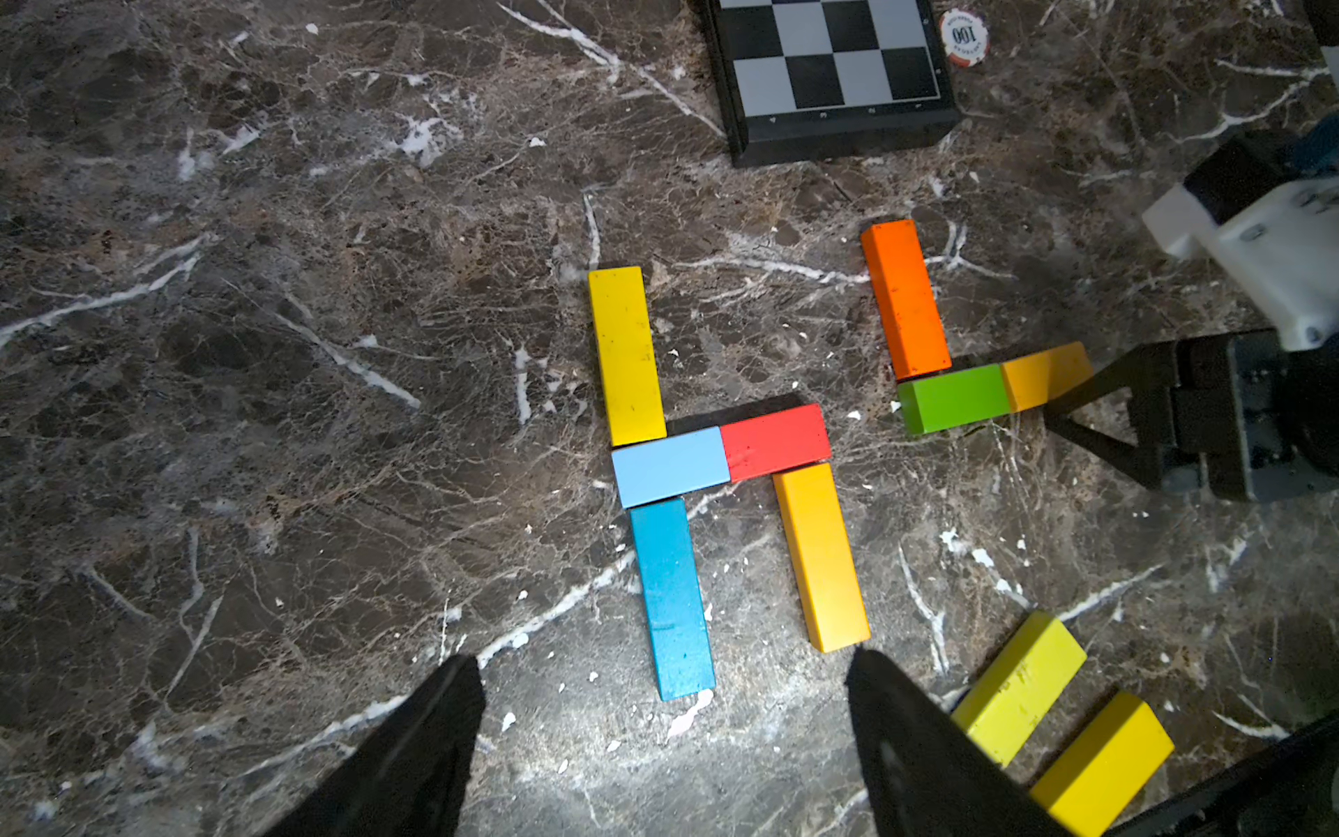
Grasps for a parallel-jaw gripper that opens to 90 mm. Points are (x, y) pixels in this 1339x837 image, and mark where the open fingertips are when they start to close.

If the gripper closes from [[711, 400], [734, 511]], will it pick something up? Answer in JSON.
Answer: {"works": true}

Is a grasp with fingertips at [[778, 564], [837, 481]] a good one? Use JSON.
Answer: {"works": false, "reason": "off_balance"}

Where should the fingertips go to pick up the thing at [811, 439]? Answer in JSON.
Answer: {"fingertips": [[698, 414], [717, 501]]}

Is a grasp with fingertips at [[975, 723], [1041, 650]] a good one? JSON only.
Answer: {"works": false, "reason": "too_narrow"}

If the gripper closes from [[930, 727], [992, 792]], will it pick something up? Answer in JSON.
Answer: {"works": false, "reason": "misses"}

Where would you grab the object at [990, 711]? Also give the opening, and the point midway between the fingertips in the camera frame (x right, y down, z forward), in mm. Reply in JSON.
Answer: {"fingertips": [[990, 608], [1031, 759]], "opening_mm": 80, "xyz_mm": [205, 150, 272]}

